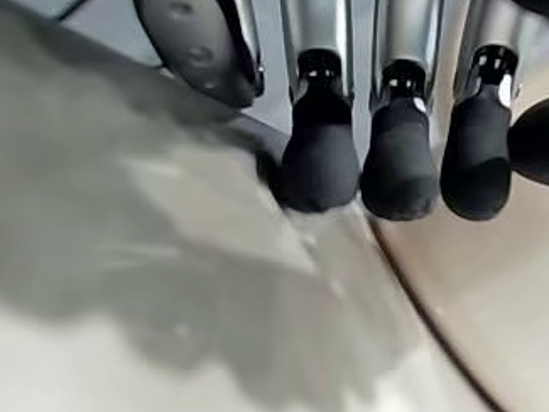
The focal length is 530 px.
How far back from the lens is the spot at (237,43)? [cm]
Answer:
10.9
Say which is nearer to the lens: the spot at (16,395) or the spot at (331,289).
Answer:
spot at (16,395)
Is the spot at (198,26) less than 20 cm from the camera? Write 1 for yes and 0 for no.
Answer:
1
